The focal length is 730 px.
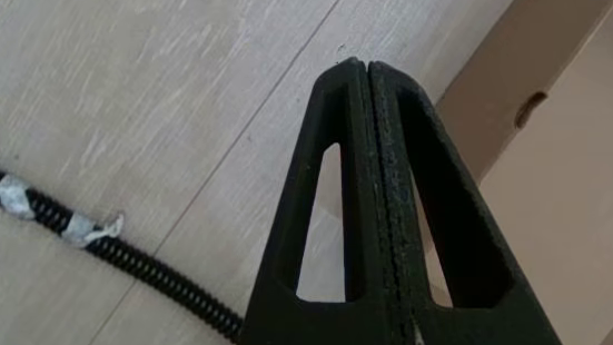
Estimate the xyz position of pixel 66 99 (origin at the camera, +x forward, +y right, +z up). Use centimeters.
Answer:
(53.1, -17.7, 5.4)

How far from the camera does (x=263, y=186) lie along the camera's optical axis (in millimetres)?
583

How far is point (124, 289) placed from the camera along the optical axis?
23.00 inches

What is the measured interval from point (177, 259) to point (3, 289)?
0.133m

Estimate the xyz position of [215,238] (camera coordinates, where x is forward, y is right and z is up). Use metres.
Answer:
(0.590, -0.074, -0.052)

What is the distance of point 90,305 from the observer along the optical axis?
22.92 inches

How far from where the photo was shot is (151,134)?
0.553 meters

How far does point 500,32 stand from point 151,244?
1.056 ft

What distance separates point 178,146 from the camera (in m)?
0.560

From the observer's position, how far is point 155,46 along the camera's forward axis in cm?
53.3

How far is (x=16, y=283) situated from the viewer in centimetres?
56.3

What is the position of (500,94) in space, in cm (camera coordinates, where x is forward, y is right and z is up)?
(51.6, 13.8, 5.7)

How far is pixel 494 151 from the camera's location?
482 millimetres

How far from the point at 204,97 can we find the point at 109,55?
3.01 inches

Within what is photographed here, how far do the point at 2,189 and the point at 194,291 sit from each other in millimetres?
163

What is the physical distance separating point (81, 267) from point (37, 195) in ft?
0.240

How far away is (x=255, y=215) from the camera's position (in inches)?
23.27

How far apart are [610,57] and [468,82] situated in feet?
0.444
